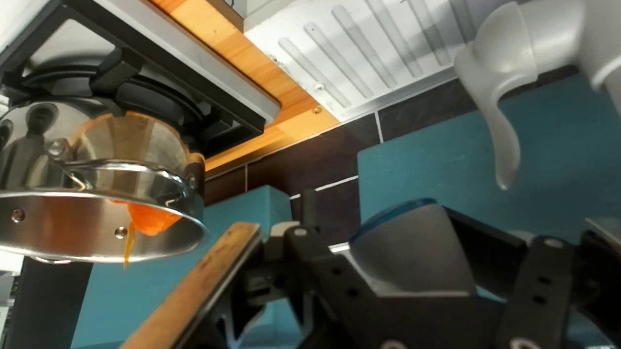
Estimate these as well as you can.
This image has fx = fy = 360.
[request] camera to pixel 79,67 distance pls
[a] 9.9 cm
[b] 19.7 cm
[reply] b
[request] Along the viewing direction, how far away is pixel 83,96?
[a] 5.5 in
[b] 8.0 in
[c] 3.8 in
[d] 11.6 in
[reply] b
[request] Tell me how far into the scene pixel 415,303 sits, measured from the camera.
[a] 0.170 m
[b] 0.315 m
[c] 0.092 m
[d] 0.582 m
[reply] c
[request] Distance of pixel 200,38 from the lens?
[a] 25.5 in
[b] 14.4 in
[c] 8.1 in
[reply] c
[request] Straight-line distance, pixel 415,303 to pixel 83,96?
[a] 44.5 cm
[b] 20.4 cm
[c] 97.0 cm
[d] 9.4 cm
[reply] b
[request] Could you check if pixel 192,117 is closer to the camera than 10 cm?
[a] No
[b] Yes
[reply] a
